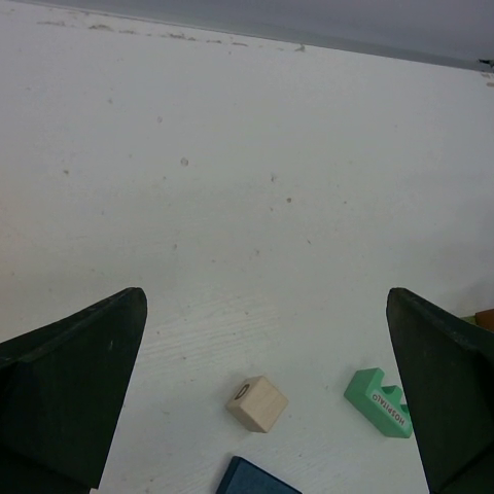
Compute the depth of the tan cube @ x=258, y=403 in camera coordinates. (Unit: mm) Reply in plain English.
The estimated depth of the tan cube @ x=258, y=403 from the camera is 295 mm.
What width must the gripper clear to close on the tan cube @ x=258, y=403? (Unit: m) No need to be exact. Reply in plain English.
The real-world width of the tan cube @ x=258, y=403 is close to 0.04 m.
